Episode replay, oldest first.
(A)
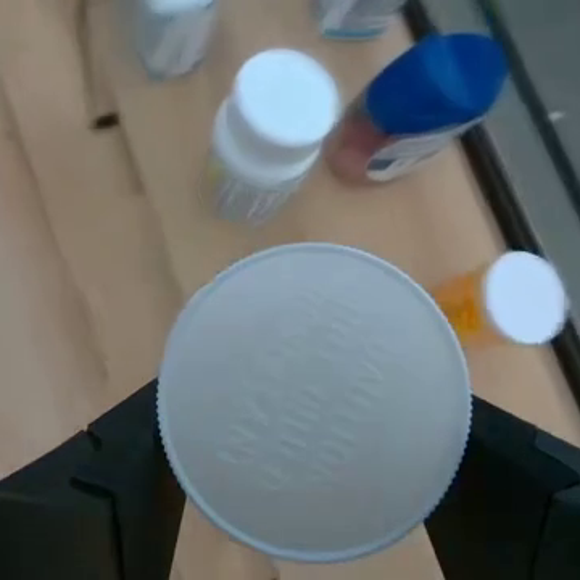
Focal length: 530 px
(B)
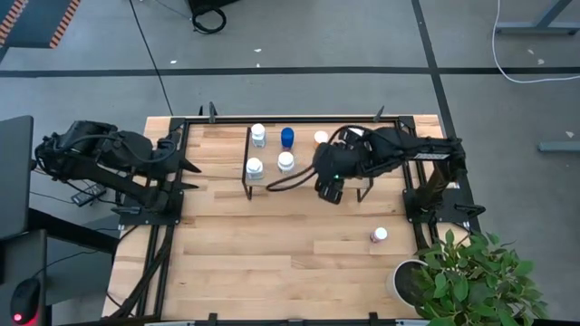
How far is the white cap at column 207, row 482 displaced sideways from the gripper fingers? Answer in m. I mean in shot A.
0.016m left.
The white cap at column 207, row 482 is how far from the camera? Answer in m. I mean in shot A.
0.072m.
